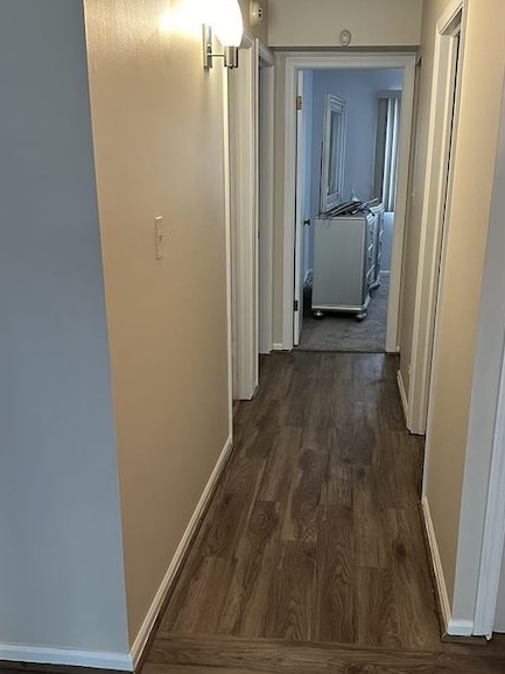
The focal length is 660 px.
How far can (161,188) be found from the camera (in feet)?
6.72

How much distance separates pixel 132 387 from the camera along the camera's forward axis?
1845 millimetres

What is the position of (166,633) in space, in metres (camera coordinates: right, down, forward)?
(-0.27, 0.95, 2.08)

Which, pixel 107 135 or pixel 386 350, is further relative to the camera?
pixel 386 350

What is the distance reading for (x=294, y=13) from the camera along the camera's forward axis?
4296 mm

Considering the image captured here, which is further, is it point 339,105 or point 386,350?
point 339,105

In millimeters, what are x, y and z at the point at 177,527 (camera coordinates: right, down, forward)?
(-271, 695, 2394)

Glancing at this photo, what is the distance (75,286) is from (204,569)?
128 centimetres

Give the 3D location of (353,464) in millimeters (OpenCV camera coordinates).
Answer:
(504, 635, 3243)

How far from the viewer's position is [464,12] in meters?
2.30

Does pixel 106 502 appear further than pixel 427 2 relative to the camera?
No

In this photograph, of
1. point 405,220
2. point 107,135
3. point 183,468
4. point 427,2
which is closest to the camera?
point 107,135

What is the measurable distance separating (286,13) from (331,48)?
36 centimetres

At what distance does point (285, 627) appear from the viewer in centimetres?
209

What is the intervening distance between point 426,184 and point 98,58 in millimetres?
2210

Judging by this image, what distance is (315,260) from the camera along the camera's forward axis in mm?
5974

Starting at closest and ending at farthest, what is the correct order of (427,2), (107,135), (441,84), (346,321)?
(107,135)
(441,84)
(427,2)
(346,321)

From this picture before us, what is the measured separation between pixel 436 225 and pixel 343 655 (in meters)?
1.99

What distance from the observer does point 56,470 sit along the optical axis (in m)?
1.80

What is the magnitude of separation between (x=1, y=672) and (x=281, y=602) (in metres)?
0.89

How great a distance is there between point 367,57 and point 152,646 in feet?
12.9

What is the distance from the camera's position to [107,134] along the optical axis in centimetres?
162

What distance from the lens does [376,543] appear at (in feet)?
8.39
